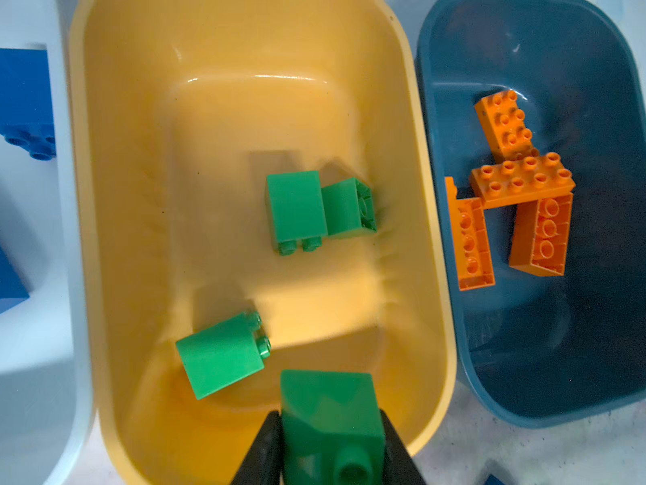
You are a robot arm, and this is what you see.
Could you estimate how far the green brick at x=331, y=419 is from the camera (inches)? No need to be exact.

Around 3 inches.

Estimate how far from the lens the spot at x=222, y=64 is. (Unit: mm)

It's 181 millimetres away.

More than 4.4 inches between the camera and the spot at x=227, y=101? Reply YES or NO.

YES

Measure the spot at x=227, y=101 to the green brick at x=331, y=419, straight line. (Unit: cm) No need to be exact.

They're about 19 centimetres apart.

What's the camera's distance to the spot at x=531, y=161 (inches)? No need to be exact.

8 inches from the camera.

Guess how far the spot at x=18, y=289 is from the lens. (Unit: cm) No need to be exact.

That's 15 centimetres.

